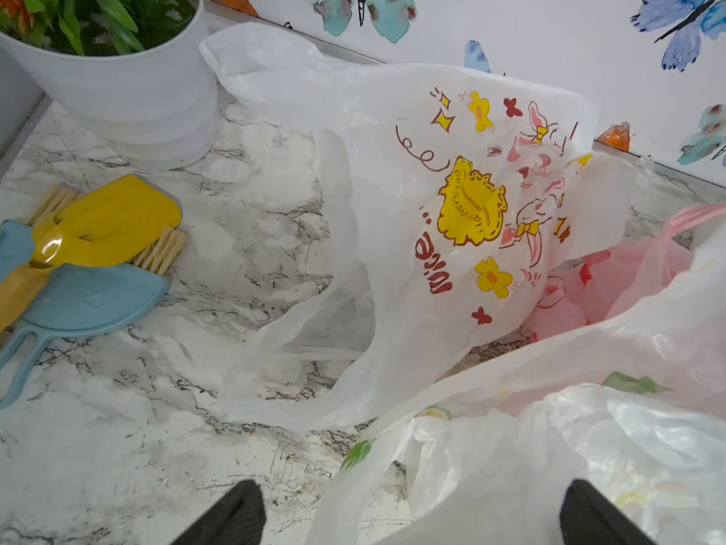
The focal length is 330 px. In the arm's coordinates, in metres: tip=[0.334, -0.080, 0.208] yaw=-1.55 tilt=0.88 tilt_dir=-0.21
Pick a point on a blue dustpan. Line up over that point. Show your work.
Blue dustpan: pixel (70, 305)
Where the gripper would land: (342, 464)
Offset right in the picture: about -0.211 m
Offset up in the picture: about 0.105 m
Picture right, in the arm's axes = (cos(yaw), sin(yaw)) = (cos(-1.55), sin(-1.55)) = (0.021, -1.000)
Picture up, in the arm's axes = (-sin(yaw), cos(yaw)) = (1.000, 0.021)
Move = offset right * picture right + offset up * picture up = -0.211 * (0.021, -1.000) + 0.105 * (1.000, 0.021) = (0.101, 0.213) m
Target = tip + move = (0.334, -0.080) + (0.101, 0.213) = (0.435, 0.133) m
Length of the move = sqrt(0.101^2 + 0.213^2) = 0.236 m
Lined up before moving (within 0.02 m)? 0.236 >= 0.02, so no
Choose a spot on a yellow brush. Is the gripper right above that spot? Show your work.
Yellow brush: pixel (80, 231)
Where the gripper would land: (342, 464)
Offset right in the picture: about -0.216 m
Offset up in the picture: about 0.159 m
Picture right, in the arm's axes = (cos(yaw), sin(yaw)) = (cos(-1.55), sin(-1.55)) = (0.021, -1.000)
Picture up, in the arm's axes = (-sin(yaw), cos(yaw)) = (1.000, 0.021)
Move = offset right * picture right + offset up * picture up = -0.216 * (0.021, -1.000) + 0.159 * (1.000, 0.021) = (0.154, 0.219) m
Target = tip + move = (0.334, -0.080) + (0.154, 0.219) = (0.488, 0.139) m
Length of the move = sqrt(0.154^2 + 0.219^2) = 0.268 m
Lined up (within 0.02 m)? 0.268 >= 0.02, so no
